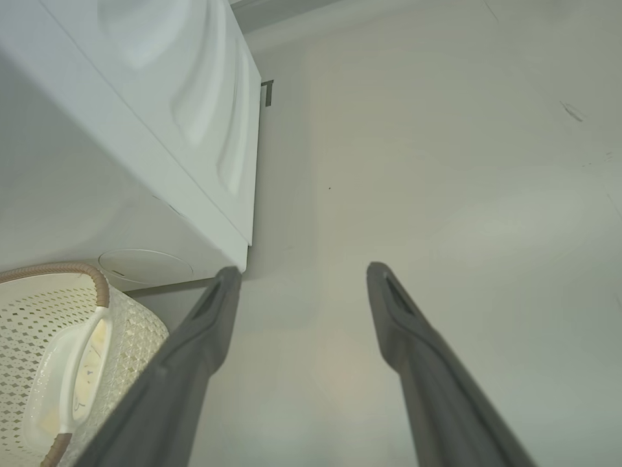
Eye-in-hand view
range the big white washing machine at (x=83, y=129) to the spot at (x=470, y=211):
41.0 cm
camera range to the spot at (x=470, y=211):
40.5 cm
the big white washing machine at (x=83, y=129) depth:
21.4 cm
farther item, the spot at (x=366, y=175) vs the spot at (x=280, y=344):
the spot at (x=366, y=175)
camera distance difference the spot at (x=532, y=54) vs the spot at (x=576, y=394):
20.5 cm
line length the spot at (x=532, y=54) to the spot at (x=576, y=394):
48.9 cm
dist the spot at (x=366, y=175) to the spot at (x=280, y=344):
26.5 cm
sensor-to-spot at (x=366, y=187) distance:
46.1 cm
